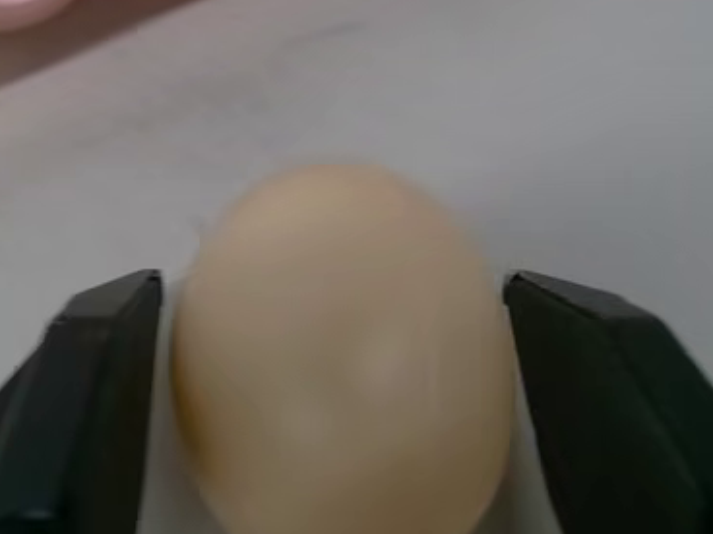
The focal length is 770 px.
**Question:** From the camera's point of view, which is nearer: pixel x=622, y=318 or pixel x=51, y=31?
**Answer:** Pixel x=622, y=318.

**Question:** How far is pixel x=423, y=221 from me, looking through this camera?
**Answer:** 9.2 centimetres.

**Question:** What's the depth of pixel x=142, y=175 in this frame?
**Answer:** 11.3 centimetres.

**Question:** Depth of pixel x=2, y=144 from the viewer?
**Answer:** 11.2 centimetres.

**Question:** Now find how far pixel x=464, y=173 is from pixel x=2, y=144.
**Answer:** 7.2 centimetres.

**Question:** What distance separates pixel x=622, y=318 from pixel x=142, y=175?
**Answer:** 7.0 centimetres.

**Question:** Say the depth of pixel x=35, y=393.
**Answer:** 6.8 centimetres.

